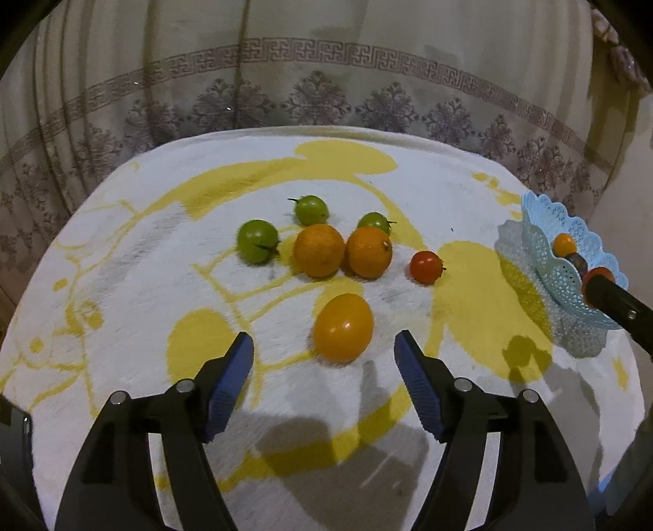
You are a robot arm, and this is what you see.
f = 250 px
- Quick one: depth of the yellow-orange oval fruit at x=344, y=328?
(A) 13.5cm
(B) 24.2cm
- A
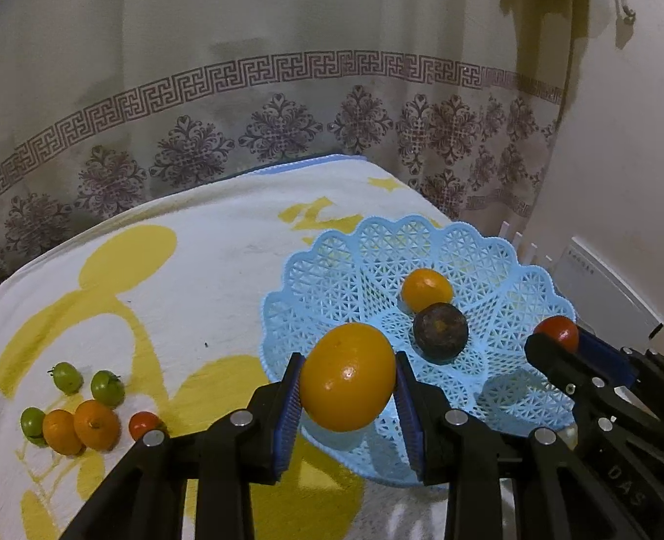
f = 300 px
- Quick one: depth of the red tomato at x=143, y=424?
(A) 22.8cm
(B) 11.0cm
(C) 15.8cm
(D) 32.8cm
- C
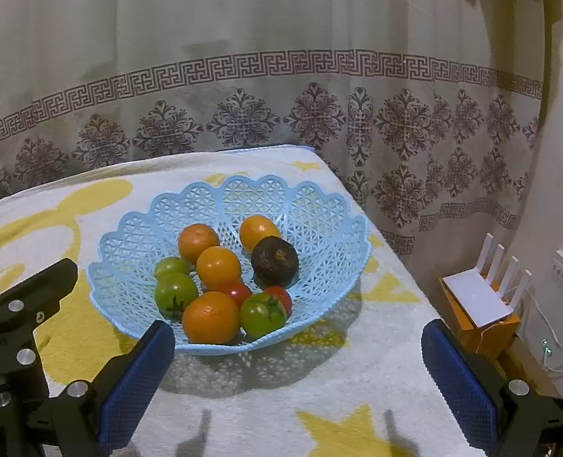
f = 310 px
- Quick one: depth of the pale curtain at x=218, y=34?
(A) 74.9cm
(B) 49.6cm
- B
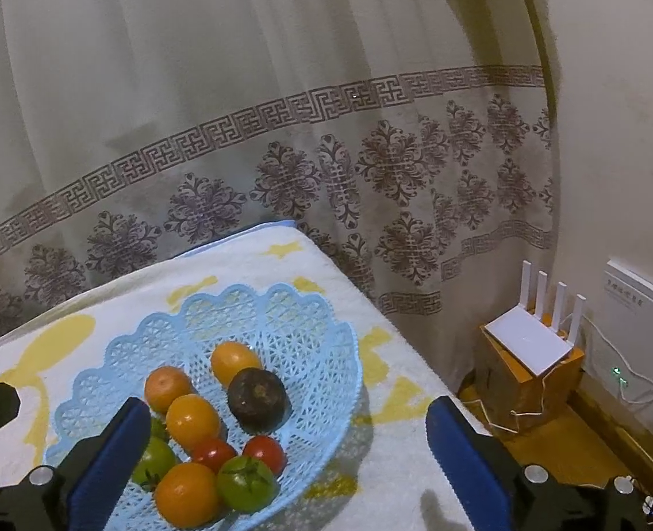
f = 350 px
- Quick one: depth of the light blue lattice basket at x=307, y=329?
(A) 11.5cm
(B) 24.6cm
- B
